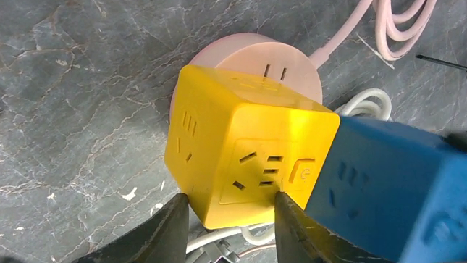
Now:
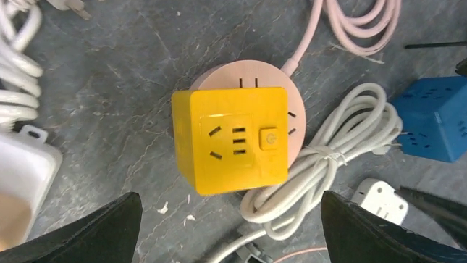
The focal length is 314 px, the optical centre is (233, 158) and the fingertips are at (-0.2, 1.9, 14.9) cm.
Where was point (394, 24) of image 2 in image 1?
[422, 30]
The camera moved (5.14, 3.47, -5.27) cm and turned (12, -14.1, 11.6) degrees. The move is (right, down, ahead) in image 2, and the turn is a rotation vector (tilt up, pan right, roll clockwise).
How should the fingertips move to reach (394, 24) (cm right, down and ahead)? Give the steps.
Same point in image 1: (422, 30)
Lens distortion: small
With the camera's turn undone = (422, 30) rotated by (-12, 14.1, -11.6) degrees = (496, 39)
Parallax in x = 496 − 394 = 102 px
Pixels from centre = 496 − 233 = 263 px
Depth = (focal length × move right − pixels from centre × move ahead) / parallax = (314 × 5.14 − 263 × (-5.27)) / 102 = (1613.96 − (-1386.01)) / 102 = 2999.97 / 102 = 29.4 cm
Right of the camera ≈ 15.3 cm
Down from the camera ≈ -12.7 cm
From the fingertips = (right, down, depth) − fingertips = (15.3, -12.7, 29.4) − (-0.2, 1.9, 14.9) = (15.5, -14.6, 14.5) cm
Is that point where the fingertips would close? no
